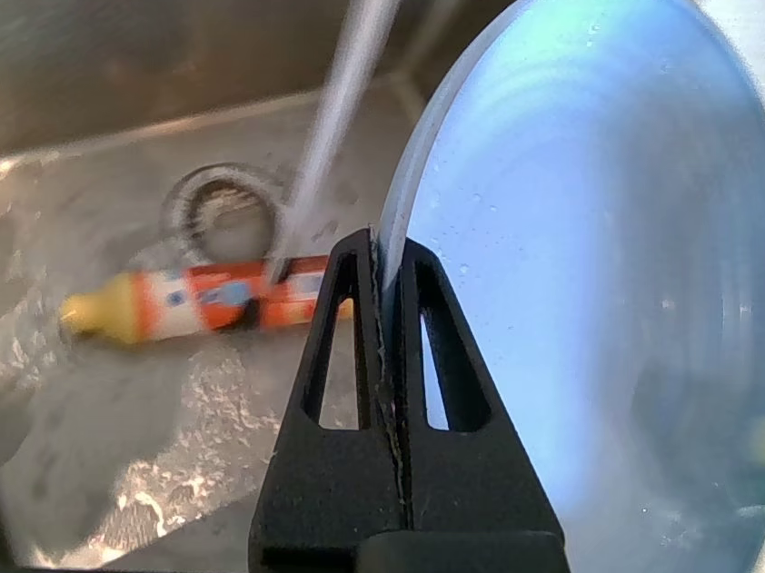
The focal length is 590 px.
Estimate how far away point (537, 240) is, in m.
0.186
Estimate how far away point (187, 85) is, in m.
0.492
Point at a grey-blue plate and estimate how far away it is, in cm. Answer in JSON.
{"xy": [591, 194], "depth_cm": 19.4}
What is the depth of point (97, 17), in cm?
39.0
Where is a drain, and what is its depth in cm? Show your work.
Pixel: (219, 217)
Opposite edges: (163, 217), (277, 210)
Size in pixels = sqrt((277 - 163)**2 + (217 - 210)**2) = 114 px
Actual size ~ 10.2 cm
Depth = focal length * actual size / size in pixels = 590 * 10.2 / 114 = 52.8 cm
